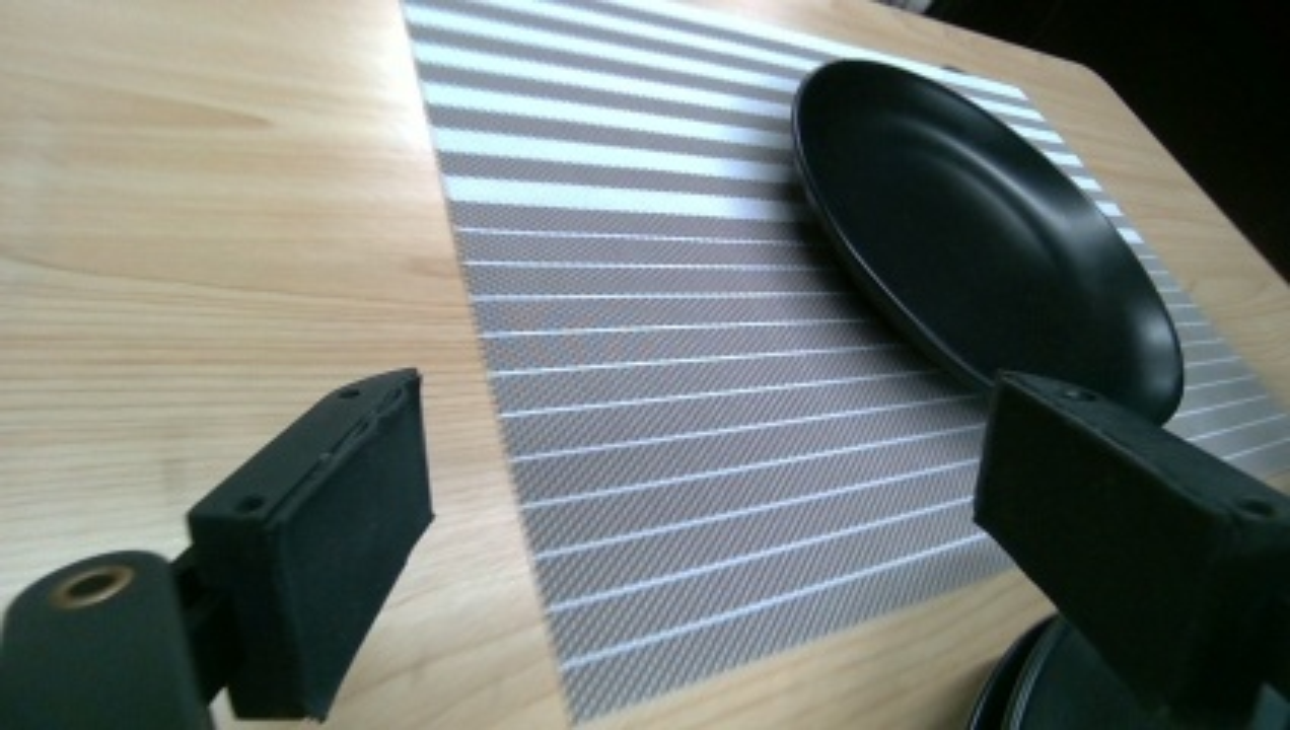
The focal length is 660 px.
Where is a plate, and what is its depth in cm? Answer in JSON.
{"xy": [987, 257], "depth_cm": 32.3}
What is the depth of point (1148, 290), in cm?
32.4
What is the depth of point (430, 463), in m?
0.161
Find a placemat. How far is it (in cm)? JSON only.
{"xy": [746, 445], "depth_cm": 20.5}
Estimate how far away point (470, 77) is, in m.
0.243
